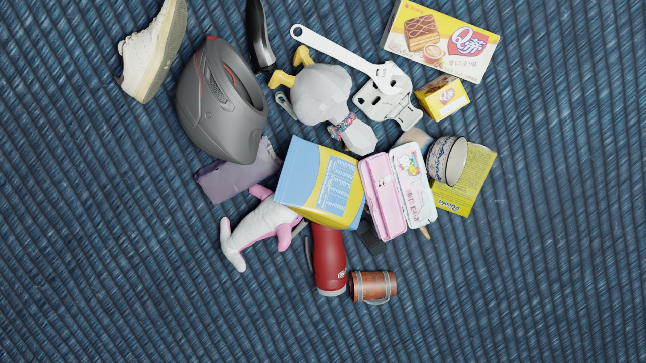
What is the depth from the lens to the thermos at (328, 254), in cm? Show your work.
Edge pixels: (319, 224), (332, 296)
Real size across the line of sight ≈ 18.6 cm
Apparent size = √((332 - 319)² + (296 - 224)²) = 73 px
Focal length ≈ 460 px
Distance from the camera = focal length × real size / apparent size = 460 × 18.6 / 73 = 117.2 cm
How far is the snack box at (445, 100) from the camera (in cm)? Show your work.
Edge pixels: (422, 108), (462, 84)
Real size across the line of sight ≈ 10.4 cm
Apparent size = √((462 - 422)² + (108 - 84)²) = 47 px
Distance from the camera = focal length × real size / apparent size = 460 × 10.4 / 47 = 101.8 cm
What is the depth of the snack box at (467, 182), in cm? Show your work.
Edge pixels: (476, 143), (444, 209)
Real size across the line of sight ≈ 18.1 cm
Apparent size = √((476 - 444)² + (209 - 143)²) = 73 px
Distance from the camera = focal length × real size / apparent size = 460 × 18.1 / 73 = 114.1 cm
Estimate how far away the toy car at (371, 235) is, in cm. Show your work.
Edge pixels: (360, 220), (383, 251)
Real size across the line of sight ≈ 9.8 cm
Apparent size = √((383 - 360)² + (251 - 220)²) = 39 px
Distance from the camera = focal length × real size / apparent size = 460 × 9.8 / 39 = 115.6 cm
